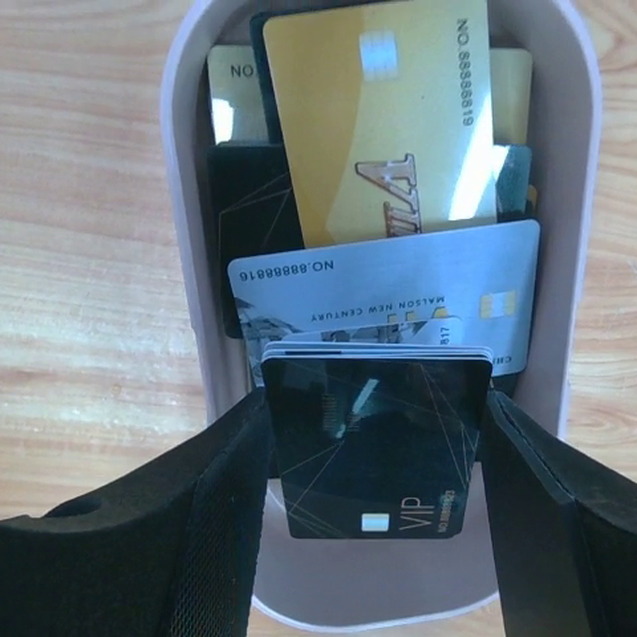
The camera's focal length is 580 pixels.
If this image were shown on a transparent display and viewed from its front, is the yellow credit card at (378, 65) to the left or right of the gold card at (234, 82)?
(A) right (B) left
(A)
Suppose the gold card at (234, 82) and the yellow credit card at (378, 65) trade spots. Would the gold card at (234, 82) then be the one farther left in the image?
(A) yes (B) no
(B)
